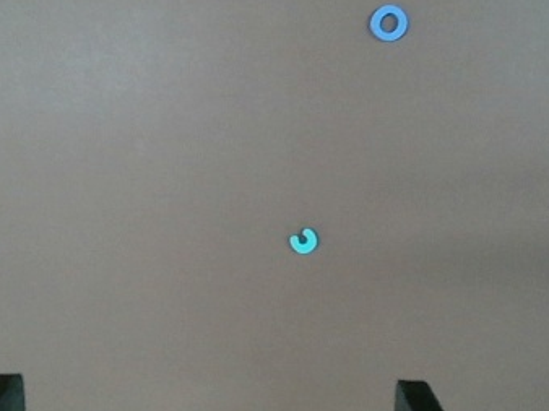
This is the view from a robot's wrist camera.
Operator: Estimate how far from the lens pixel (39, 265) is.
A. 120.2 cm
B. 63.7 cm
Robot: B
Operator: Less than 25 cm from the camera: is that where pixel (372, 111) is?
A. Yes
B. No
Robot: B
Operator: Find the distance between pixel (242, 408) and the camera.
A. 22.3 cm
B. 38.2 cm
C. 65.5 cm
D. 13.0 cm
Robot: C
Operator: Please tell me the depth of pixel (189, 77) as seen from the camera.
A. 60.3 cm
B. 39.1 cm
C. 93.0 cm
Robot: A
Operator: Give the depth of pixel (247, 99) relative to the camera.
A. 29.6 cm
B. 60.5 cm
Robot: B
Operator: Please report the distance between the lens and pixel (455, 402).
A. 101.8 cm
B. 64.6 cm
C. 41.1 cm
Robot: B
